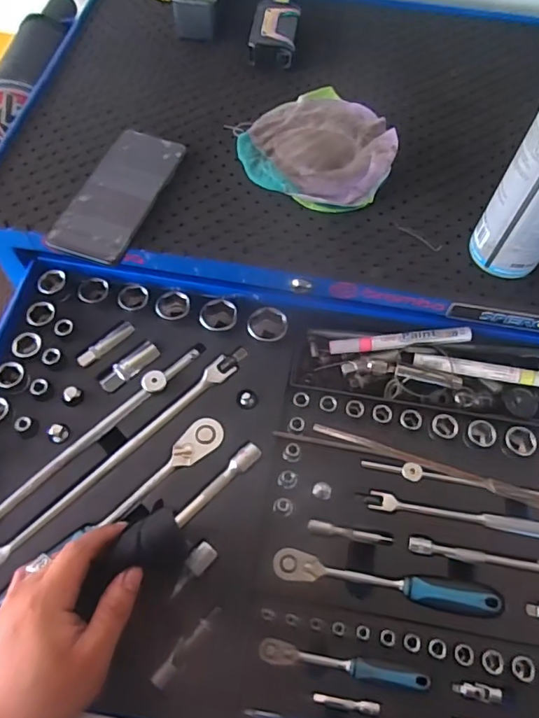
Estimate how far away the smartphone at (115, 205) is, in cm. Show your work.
Edge pixels: (157, 137), (78, 256)
Actual span parallel to the image plane: about 13.9 cm
Span in the image = sqrt((157 - 78)^2 + (256 - 137)^2) = 143 px
Focal length: about 520 px
Depth = focal length * actual span / span in the image = 520 * 13.9 / 143 = 50.5 cm
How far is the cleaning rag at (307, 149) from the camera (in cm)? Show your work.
Edge pixels: (236, 149), (398, 149)
Actual span parallel to the image plane: about 16.9 cm
Span in the image = 398 - 236 = 162 px
Depth = focal length * actual span / span in the image = 520 * 16.9 / 162 = 54.2 cm
